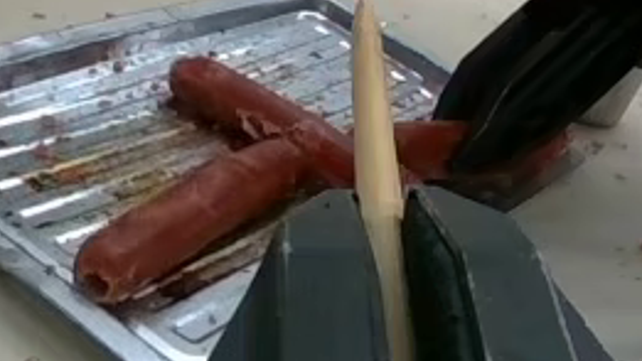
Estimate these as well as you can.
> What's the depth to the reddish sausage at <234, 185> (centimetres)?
25.8 centimetres
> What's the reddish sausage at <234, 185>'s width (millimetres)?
18 millimetres
